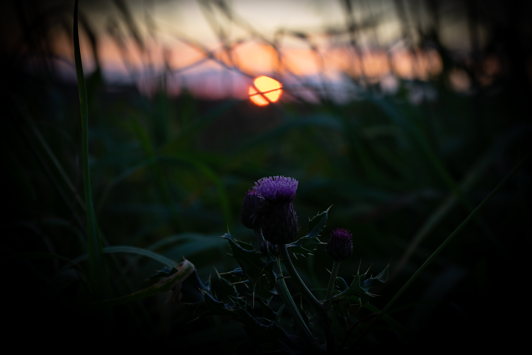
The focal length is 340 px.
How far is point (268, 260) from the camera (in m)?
0.117
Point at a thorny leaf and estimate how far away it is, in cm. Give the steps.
Position in the image: (247, 259)
Endpoints: (228, 232), (259, 278)
Span in pixels = √((259 − 228)² + (278 − 232)²) = 55 px
Real span ≈ 1.9 cm
Distance = focal length × real span ÷ span in pixels = 340 × 1.9 ÷ 55 = 11.7 cm
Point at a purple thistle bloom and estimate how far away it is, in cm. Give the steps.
Position in the image: (276, 188)
Endpoints: (253, 187), (297, 189)
Span in pixels = √((297 − 253)² + (189 − 187)²) = 44 px
Real span ≈ 1.5 cm
Distance = focal length × real span ÷ span in pixels = 340 × 1.5 ÷ 44 = 11.6 cm
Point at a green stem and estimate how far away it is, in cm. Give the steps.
Position in the image: (332, 283)
Endpoints: (325, 309), (337, 260)
Span in pixels = √((337 − 325)² + (309 − 260)²) = 50 px
Real span ≈ 1.7 cm
Distance = focal length × real span ÷ span in pixels = 340 × 1.7 ÷ 50 = 11.6 cm
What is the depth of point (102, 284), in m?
0.156
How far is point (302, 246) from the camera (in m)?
0.121
